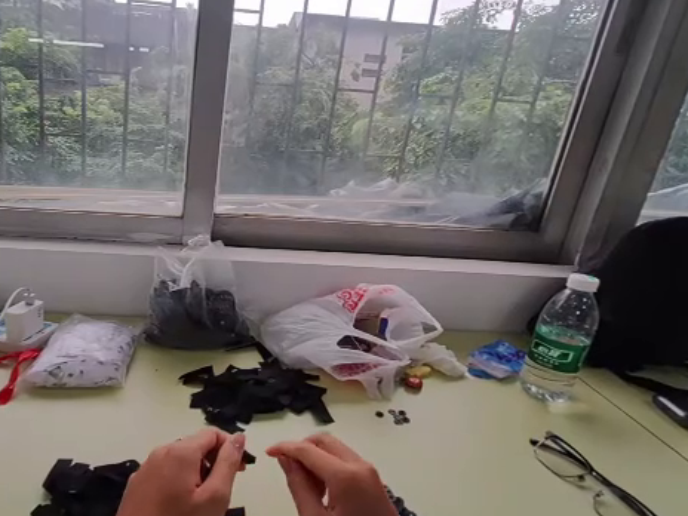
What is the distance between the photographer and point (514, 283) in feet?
3.204

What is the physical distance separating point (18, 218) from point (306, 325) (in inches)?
21.62

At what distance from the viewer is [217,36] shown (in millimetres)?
616

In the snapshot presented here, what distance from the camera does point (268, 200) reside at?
1104 millimetres

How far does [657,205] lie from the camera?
121.5 centimetres

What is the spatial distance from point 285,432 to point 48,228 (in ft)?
1.873

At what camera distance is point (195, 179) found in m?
0.726

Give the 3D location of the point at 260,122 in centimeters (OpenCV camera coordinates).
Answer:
(-119.0, -258.0, 628.9)

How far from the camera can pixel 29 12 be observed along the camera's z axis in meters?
5.013

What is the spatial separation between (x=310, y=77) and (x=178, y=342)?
5.992 m

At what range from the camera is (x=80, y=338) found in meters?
0.606

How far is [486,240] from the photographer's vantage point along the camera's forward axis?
1.000 metres

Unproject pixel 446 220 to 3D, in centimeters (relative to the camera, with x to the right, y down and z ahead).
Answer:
(20.0, -10.7, 99.9)

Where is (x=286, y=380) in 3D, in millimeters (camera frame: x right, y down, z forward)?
(-81, 208, 644)

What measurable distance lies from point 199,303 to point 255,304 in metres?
0.161

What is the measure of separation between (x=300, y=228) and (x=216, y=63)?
0.457 metres

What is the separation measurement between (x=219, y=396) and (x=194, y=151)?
0.465m

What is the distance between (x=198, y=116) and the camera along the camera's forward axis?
2.208 feet
